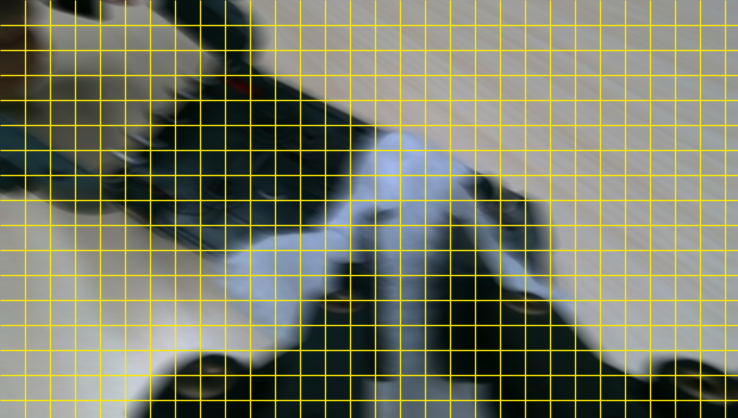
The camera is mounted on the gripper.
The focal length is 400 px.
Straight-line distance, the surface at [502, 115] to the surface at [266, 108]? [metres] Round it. 0.11 meters
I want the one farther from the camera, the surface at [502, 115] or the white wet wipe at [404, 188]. the surface at [502, 115]
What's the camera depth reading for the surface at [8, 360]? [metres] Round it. 0.13 meters
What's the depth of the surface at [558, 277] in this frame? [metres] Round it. 0.14 meters
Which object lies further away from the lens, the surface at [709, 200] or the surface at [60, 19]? the surface at [60, 19]
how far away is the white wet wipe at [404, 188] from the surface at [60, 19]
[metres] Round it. 0.29 meters
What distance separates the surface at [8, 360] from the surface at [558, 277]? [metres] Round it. 0.19 meters
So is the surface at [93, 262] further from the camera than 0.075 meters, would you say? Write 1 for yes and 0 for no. 1
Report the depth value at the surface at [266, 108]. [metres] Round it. 0.15 meters
